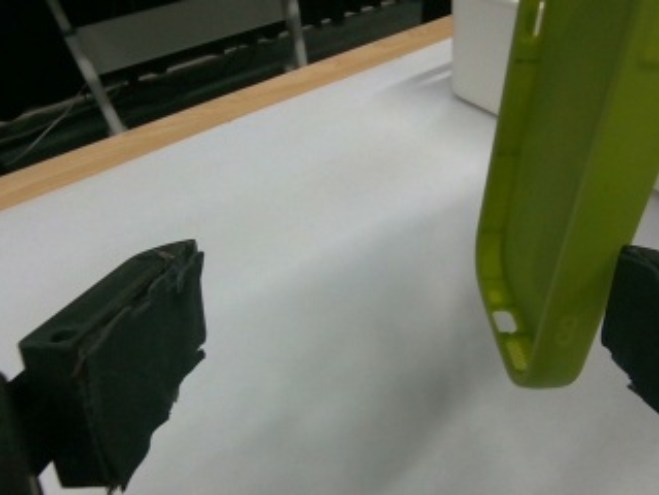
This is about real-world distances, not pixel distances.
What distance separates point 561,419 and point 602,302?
4.60 inches

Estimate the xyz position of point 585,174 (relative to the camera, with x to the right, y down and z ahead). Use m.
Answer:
(0.053, -0.015, 0.088)

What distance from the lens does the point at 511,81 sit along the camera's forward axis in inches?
5.97

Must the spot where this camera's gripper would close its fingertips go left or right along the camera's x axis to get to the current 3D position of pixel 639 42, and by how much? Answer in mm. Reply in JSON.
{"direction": "right", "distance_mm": 37}

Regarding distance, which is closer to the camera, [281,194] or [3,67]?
[281,194]

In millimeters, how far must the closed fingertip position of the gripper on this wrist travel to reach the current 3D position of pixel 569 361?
50

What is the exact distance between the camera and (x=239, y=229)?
1.009ft

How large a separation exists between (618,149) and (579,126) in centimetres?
3.6

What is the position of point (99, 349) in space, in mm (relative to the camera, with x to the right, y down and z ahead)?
(-32, 14, 64)

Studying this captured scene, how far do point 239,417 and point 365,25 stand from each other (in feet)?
7.88

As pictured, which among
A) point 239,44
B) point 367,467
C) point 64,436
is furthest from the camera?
point 239,44

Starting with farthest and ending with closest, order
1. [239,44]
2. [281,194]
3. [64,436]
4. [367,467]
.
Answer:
[239,44], [281,194], [367,467], [64,436]

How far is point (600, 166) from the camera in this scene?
0.09 metres

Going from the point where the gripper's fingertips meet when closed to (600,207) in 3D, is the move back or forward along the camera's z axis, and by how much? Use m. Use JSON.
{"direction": "back", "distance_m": 0.022}

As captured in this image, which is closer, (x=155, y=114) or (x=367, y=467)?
(x=367, y=467)

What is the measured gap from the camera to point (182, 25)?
157.2 centimetres

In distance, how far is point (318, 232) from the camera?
297 millimetres

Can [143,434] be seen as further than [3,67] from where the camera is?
No

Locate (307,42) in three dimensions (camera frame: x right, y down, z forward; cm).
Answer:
(-10.1, -99.4, 217.9)

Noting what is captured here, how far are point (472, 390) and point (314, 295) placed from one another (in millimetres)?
101

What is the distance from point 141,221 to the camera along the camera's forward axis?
0.33 meters

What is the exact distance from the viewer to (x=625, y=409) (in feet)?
0.62

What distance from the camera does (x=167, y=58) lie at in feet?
6.59

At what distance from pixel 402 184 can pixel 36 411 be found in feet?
0.93

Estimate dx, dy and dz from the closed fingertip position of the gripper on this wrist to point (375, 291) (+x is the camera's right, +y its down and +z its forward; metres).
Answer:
(0.009, 0.018, 0.143)

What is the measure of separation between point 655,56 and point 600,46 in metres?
0.04

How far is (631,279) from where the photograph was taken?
0.08m
